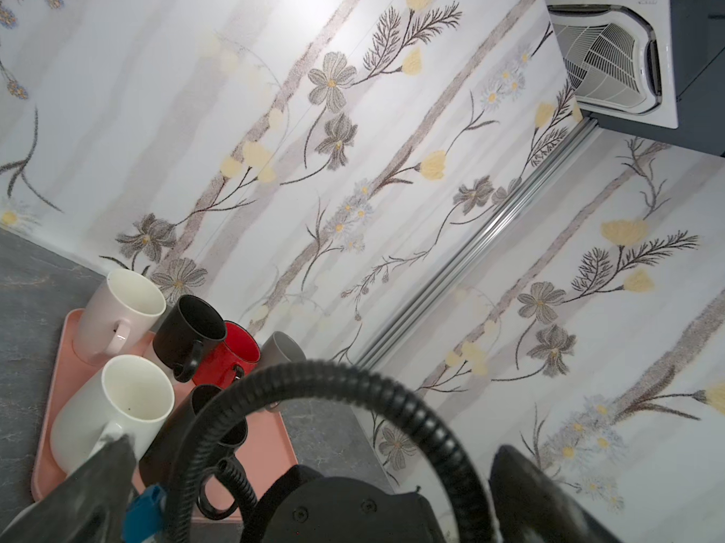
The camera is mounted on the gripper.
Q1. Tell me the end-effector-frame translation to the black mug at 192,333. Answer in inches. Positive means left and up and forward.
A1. 6.2, -8.9, 13.3

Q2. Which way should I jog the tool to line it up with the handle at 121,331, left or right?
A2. left

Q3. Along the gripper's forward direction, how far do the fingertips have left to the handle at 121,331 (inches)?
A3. 10.8

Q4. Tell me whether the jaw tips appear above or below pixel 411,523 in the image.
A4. above

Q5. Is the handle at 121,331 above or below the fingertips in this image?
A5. above

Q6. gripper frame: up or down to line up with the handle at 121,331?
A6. down

